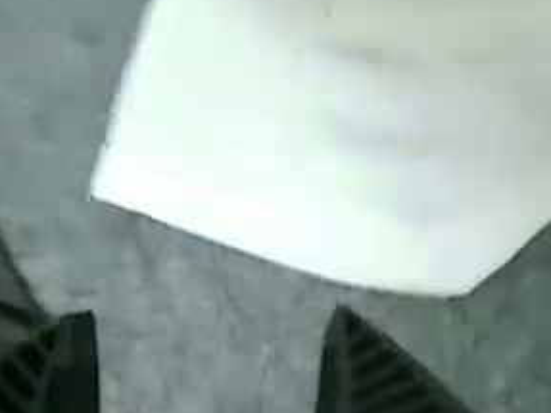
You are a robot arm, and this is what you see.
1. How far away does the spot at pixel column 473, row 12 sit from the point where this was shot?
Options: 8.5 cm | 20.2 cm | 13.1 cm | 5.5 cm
20.2 cm
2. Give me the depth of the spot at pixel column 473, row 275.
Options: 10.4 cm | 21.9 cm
21.9 cm
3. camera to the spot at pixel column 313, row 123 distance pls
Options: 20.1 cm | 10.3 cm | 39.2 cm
20.1 cm
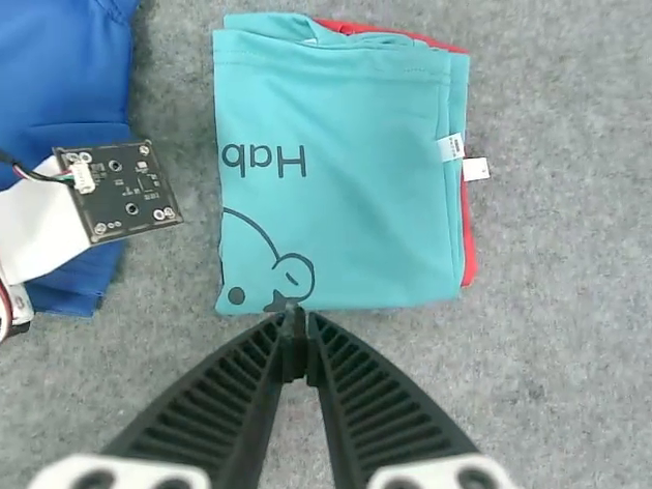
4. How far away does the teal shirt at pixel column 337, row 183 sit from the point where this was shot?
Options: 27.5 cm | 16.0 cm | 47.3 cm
27.5 cm
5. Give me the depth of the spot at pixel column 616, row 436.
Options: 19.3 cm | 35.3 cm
35.3 cm
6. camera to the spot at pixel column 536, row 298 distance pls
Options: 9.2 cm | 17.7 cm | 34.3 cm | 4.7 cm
34.3 cm
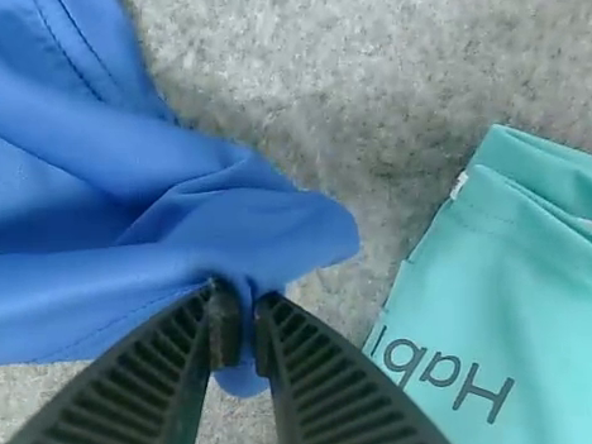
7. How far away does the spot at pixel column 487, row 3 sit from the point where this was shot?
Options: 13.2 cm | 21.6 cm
21.6 cm
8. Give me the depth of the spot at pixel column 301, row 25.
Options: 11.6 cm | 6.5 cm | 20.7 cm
20.7 cm
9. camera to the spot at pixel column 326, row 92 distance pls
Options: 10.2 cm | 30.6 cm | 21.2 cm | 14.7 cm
21.2 cm
